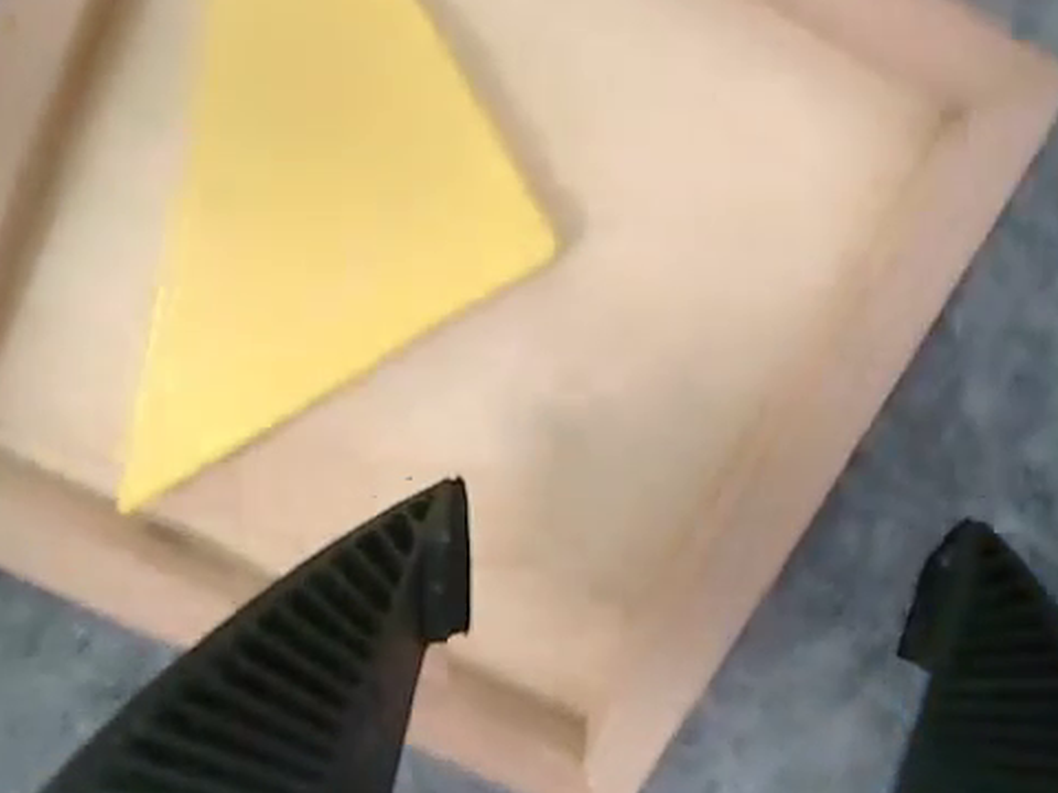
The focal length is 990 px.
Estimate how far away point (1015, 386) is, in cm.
14.3
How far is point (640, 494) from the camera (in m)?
0.142
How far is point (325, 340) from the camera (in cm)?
13.4
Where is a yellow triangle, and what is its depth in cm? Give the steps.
Location: (353, 208)
Edges: (187, 164), (548, 225)
Size in pixels = √((548 - 187)² + (225 - 164)²) = 366 px
Real size ≈ 4.7 cm
Distance from the camera = focal length × real size / size in pixels = 990 × 4.7 / 366 = 12.7 cm
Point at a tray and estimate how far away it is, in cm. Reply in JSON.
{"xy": [774, 137], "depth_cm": 13.0}
